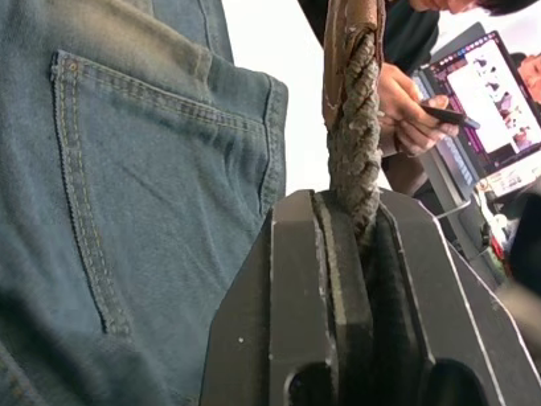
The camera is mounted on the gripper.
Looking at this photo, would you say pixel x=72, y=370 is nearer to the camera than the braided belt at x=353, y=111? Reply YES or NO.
NO.
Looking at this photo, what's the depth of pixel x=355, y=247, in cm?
Estimated at 7.2 cm.
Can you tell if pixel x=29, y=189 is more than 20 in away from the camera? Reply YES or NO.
NO.
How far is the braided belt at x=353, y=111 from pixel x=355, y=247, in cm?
2.0 cm or so.
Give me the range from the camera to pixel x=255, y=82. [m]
0.374 m or so.
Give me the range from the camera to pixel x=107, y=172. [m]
Pixel x=107, y=172 sits about 0.246 m away.
